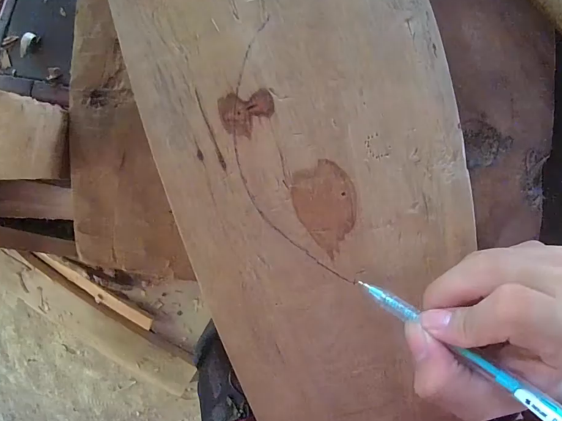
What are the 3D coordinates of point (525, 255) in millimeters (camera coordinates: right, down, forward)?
(102, 16, 132)

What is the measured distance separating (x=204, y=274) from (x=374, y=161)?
0.095m

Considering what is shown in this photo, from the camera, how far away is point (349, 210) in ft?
0.549

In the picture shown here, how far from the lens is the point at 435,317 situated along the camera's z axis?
143 millimetres

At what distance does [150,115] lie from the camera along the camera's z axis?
0.515 feet

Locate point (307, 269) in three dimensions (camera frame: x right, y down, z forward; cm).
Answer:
(1.2, 2.8, 17.5)

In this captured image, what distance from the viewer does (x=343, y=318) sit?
18.1cm

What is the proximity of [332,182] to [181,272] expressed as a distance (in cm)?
9.0

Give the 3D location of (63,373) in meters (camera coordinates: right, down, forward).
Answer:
(-0.716, 0.521, 1.002)

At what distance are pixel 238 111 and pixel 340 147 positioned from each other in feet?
0.151

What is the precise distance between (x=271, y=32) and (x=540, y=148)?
0.493 feet

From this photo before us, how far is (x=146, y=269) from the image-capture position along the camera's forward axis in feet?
0.619

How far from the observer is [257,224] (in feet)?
0.557

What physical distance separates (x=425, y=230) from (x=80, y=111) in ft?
0.588

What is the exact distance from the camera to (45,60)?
18.2 cm

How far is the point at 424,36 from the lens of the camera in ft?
0.479

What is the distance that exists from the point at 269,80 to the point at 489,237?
0.452 feet

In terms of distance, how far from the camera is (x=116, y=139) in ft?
0.562
